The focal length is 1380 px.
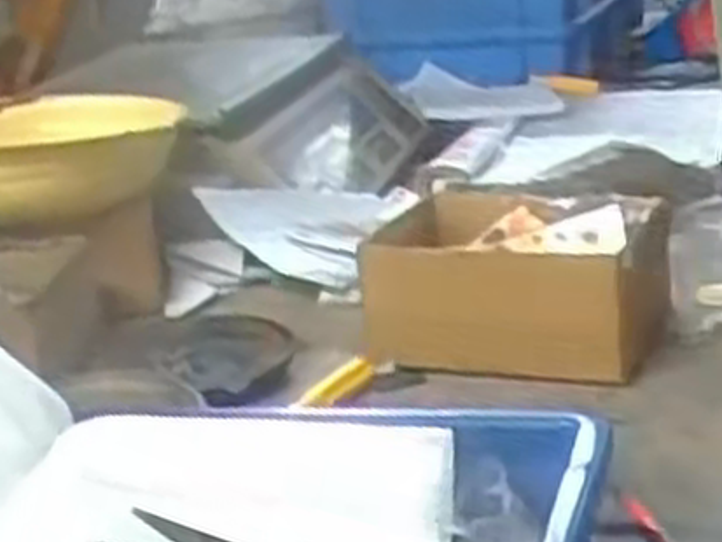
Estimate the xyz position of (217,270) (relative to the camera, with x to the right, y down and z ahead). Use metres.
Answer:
(-0.092, 0.000, 0.890)

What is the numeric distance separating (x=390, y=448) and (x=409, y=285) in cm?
21.0

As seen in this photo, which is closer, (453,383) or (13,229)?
(453,383)

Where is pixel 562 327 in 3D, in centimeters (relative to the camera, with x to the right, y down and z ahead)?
(10.2, 2.9, 69.7)

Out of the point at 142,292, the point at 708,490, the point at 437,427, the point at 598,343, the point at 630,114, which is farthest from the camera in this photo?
the point at 630,114

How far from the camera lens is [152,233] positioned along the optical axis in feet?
2.873

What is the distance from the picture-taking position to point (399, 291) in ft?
2.340

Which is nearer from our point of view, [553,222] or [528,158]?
[553,222]

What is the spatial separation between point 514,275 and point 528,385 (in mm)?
71

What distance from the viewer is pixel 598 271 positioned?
26.81 inches

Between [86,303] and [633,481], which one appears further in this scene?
[86,303]

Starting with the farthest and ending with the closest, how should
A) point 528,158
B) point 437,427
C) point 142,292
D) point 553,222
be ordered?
1. point 528,158
2. point 142,292
3. point 553,222
4. point 437,427

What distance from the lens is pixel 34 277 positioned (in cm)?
81.4

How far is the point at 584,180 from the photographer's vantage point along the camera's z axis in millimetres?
777

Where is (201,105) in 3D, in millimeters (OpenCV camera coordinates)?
(-148, -153, 1294)

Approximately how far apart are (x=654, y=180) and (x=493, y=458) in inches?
12.15

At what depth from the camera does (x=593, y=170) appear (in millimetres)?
767

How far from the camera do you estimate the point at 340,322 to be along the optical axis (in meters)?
0.827

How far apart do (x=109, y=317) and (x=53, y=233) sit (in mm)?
61

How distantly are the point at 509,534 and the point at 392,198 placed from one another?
578 mm

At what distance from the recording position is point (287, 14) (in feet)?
4.509

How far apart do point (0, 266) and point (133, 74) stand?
0.433 m

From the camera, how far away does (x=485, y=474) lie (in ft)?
1.645
